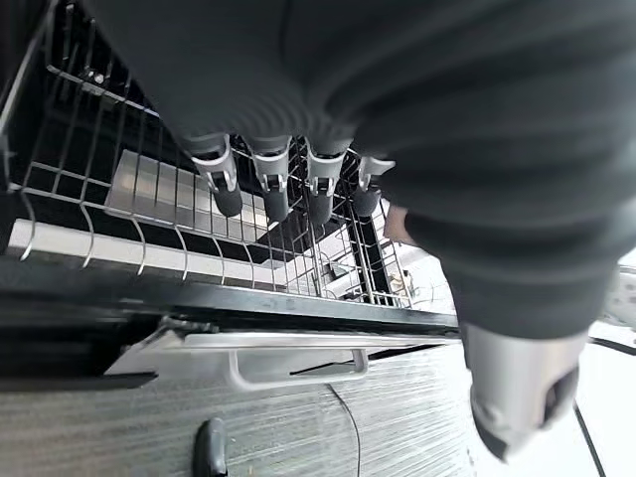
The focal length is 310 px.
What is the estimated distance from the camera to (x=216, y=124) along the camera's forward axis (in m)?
0.09

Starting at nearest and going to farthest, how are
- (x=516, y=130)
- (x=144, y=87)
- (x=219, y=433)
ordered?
(x=516, y=130), (x=144, y=87), (x=219, y=433)

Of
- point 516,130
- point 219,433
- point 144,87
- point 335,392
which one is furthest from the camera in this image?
point 335,392

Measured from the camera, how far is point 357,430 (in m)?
1.02

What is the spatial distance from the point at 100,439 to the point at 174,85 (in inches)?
29.72

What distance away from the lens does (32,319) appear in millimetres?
129

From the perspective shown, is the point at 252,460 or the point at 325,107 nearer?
the point at 325,107

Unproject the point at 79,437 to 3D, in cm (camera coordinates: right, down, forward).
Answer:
(-45.3, 33.5, 57.4)

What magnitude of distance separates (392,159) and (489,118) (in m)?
0.02

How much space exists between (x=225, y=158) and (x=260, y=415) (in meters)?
0.83

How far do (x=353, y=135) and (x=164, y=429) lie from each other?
0.79 metres

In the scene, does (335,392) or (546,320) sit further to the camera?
(335,392)

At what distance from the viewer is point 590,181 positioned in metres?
0.06

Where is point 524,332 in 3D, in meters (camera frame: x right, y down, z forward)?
(0.049, 0.019, 0.076)

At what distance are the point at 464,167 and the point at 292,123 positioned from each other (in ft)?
0.16

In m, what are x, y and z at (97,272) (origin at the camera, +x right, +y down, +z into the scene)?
(-0.091, 0.007, 0.125)

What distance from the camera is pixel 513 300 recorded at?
0.07 meters

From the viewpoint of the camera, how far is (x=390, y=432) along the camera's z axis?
112.7 cm

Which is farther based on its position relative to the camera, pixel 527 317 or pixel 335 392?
pixel 335 392

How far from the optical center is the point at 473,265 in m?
0.07

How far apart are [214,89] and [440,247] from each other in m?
0.07

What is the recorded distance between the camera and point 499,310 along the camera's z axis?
7.7 centimetres

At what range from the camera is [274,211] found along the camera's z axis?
201 mm
